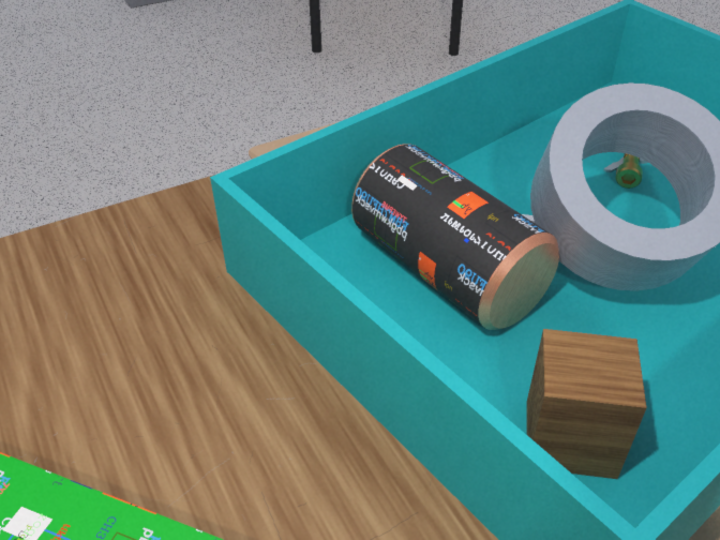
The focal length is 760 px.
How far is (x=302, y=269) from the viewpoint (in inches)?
15.73

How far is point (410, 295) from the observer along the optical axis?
1.559 feet

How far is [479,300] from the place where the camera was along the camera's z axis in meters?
0.417

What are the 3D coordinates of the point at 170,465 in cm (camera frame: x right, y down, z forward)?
(-9.6, 9.9, 39.2)

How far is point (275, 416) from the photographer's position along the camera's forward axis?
413 millimetres

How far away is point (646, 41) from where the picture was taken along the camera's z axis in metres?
0.623

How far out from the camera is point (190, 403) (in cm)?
42.0

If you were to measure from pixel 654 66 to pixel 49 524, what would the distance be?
554 millimetres

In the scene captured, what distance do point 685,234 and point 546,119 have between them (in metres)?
0.242

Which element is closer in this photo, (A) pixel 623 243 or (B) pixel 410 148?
(A) pixel 623 243

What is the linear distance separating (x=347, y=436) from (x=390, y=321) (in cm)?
7.9

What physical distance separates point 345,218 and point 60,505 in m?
0.258

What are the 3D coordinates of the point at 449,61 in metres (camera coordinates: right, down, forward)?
(0.246, -0.571, 2.080)

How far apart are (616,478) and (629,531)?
10.1cm

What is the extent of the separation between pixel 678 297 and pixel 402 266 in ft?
0.578

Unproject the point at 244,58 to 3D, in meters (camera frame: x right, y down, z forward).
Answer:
(-0.312, -0.576, 2.091)

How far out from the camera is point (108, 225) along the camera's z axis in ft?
1.744

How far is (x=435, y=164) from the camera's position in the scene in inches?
18.37

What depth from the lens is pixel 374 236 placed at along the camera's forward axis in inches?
18.87
